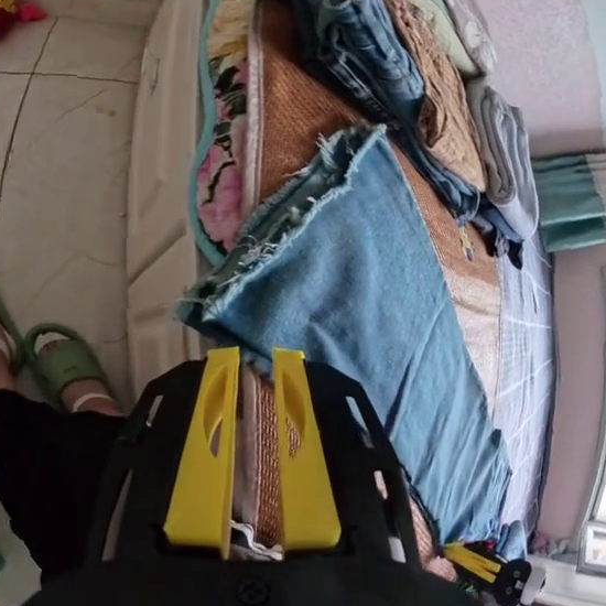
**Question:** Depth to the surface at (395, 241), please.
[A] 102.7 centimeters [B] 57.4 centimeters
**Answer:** B

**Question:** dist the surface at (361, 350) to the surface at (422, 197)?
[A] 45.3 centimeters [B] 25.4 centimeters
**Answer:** A

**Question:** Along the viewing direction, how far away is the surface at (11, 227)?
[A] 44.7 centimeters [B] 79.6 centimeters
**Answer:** B

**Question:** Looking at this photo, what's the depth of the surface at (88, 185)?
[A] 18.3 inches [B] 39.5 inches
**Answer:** B

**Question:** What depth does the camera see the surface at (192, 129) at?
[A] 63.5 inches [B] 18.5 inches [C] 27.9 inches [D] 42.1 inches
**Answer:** B

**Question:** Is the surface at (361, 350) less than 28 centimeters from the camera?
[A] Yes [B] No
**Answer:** B

